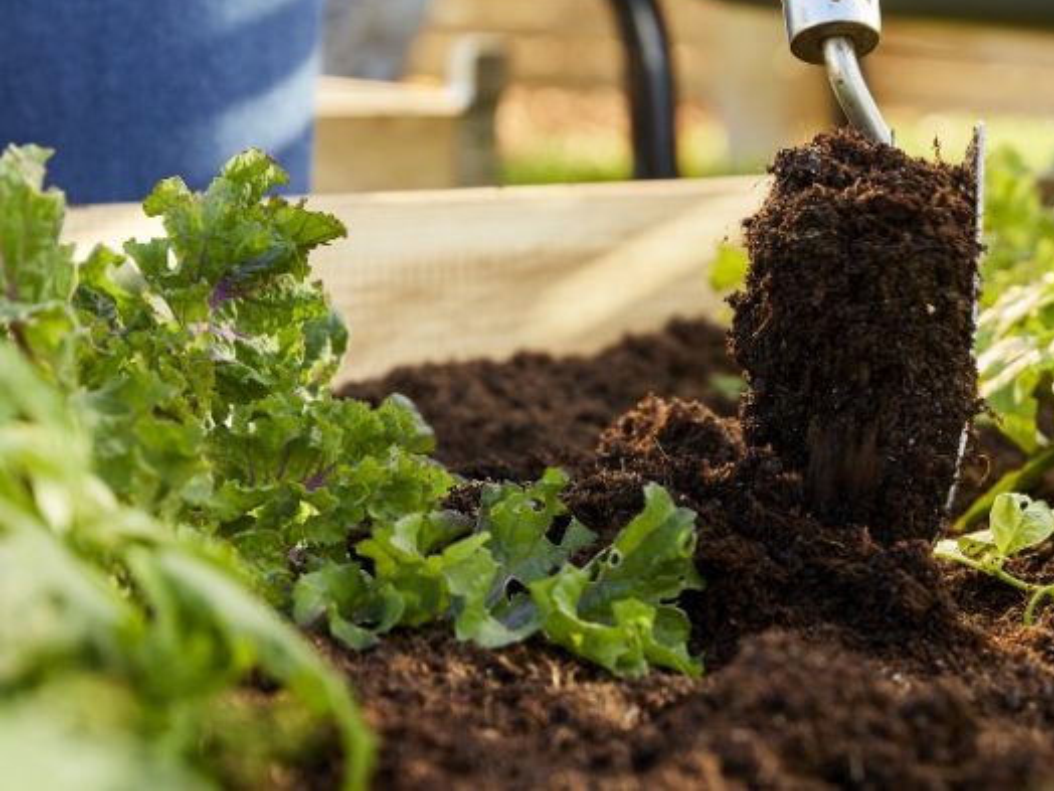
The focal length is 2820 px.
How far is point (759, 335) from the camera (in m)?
1.003
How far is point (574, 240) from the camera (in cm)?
146.7
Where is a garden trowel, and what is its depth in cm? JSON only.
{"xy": [839, 41], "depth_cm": 103.9}
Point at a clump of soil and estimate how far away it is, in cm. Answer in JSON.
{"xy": [863, 329], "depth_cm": 97.6}
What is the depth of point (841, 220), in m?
0.979
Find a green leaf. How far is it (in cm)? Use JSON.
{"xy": [628, 594], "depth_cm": 92.3}
